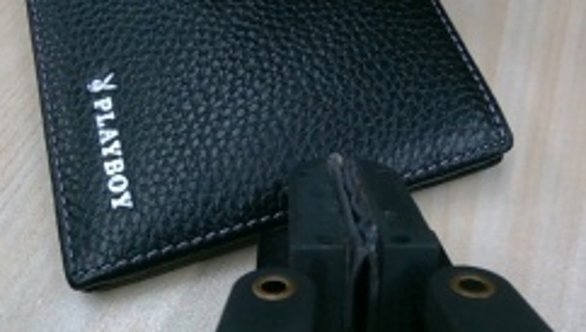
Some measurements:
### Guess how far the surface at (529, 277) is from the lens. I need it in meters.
0.111 meters

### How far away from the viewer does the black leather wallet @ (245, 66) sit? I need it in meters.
0.120 meters

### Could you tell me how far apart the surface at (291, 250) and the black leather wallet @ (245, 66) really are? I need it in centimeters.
6.0 centimeters

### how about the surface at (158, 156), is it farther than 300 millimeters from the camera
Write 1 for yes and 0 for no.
0

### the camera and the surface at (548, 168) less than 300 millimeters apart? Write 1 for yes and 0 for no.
1

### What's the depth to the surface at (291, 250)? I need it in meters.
0.073 meters

